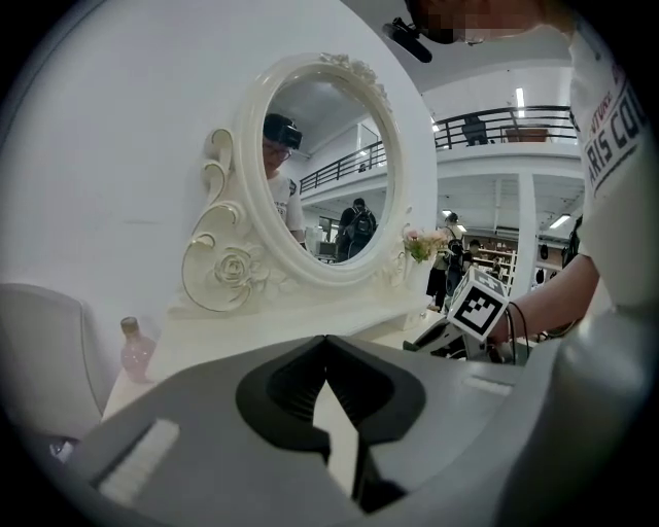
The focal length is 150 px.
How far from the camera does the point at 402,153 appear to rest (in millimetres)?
455

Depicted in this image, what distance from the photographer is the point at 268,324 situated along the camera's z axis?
0.26 metres

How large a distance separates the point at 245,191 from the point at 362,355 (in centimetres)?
26.7

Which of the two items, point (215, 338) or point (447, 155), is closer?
point (215, 338)

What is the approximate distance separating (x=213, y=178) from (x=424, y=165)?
89.3 cm

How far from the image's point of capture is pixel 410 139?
524 mm

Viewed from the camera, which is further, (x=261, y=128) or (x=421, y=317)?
(x=421, y=317)

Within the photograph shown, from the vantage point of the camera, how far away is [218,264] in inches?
8.46

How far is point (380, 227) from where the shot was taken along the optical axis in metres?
0.51

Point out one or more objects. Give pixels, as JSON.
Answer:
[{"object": "pink bottle", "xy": [134, 350]}, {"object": "oval mirror", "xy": [330, 166]}]

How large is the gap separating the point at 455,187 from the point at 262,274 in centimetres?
395.5

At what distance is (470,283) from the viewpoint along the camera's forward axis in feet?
0.55

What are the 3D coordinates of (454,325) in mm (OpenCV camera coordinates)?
(208, 106, 200)

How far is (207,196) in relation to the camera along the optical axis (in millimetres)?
226

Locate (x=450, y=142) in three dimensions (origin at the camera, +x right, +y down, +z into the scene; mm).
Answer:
(2399, -2295, 2082)

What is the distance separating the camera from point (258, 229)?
24.9cm

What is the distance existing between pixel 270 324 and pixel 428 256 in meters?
0.59

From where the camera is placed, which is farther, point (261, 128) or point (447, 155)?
point (447, 155)
